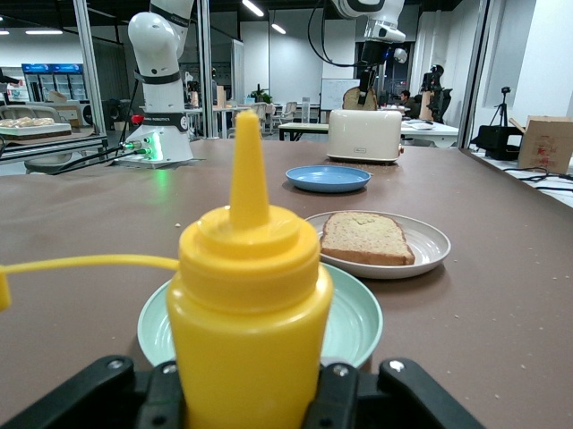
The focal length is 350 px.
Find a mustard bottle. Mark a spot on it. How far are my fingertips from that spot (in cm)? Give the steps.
Where the fingertips would meet: at (266, 342), depth: about 16.4 cm
Mustard bottle: at (246, 314), depth: about 8.2 cm
Forward = object depth - fingertip depth = 8.2 - 16.4 = -8.2 cm
Right of the fingertips: about 0.1 cm
Down from the fingertips: about -3.6 cm
Straight-line distance = sqrt(forward^2 + right^2 + down^2) = sqrt((-8.2)^2 + 0.1^2 + (-3.6)^2) = 9.0 cm
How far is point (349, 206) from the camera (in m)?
0.659
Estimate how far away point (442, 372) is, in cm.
26.1
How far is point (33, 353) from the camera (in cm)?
27.1
